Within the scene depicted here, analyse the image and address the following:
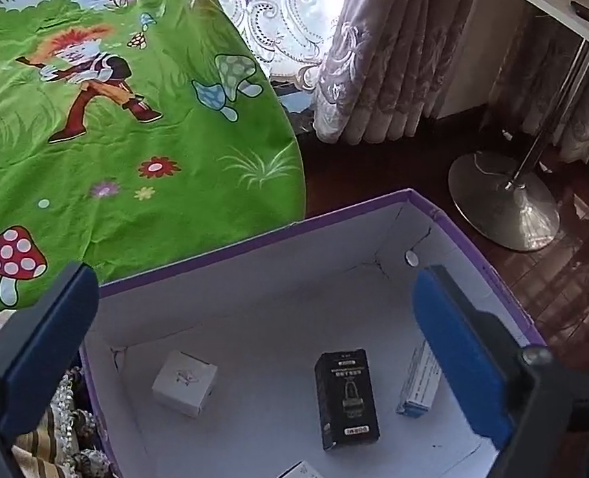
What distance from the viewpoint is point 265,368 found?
1.202ft

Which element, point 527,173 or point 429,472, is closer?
point 429,472

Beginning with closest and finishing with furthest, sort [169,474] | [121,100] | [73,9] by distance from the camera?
[169,474]
[121,100]
[73,9]

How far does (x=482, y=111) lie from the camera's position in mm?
1497

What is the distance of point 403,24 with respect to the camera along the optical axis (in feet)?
2.973

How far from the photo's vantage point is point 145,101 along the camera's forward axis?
413mm

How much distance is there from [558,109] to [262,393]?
3.552ft

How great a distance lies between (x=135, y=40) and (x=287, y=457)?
0.519 meters

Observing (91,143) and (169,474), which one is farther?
(91,143)

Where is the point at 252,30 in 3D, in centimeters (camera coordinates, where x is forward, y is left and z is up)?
(96.2, 10.0, 51.7)

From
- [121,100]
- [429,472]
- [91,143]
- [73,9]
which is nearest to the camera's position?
[429,472]

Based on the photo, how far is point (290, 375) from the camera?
36.8 centimetres

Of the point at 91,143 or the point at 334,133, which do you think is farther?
the point at 334,133

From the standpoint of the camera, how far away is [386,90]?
1072mm

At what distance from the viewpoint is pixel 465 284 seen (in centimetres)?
35.9

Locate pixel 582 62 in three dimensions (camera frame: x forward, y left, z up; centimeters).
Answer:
(84.5, -76.6, 40.2)

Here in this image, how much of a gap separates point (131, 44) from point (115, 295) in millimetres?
368

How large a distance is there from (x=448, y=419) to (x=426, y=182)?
3.337 ft

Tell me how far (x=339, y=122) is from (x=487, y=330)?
1.103m

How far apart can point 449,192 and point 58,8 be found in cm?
116.6

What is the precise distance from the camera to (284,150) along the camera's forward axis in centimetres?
38.5

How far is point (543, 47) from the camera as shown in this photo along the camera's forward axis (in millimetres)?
1205

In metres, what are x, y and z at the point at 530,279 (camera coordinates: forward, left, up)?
(1.164, -0.722, -0.159)
